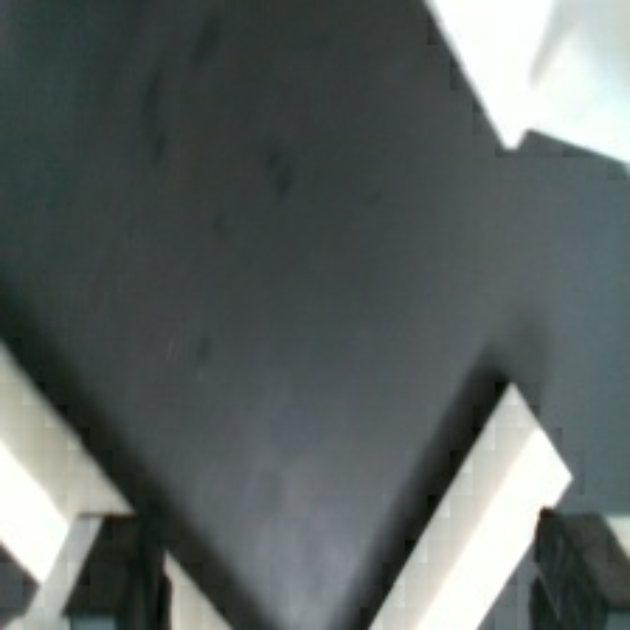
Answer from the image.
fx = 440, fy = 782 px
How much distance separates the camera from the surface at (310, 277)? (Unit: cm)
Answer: 20.9 cm
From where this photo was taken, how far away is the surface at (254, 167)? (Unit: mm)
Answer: 200 mm
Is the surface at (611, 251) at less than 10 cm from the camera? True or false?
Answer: false
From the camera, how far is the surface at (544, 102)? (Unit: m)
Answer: 0.196 m
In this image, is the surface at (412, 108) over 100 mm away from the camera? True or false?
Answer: true
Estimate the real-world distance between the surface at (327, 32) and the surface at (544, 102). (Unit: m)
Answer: 0.097 m
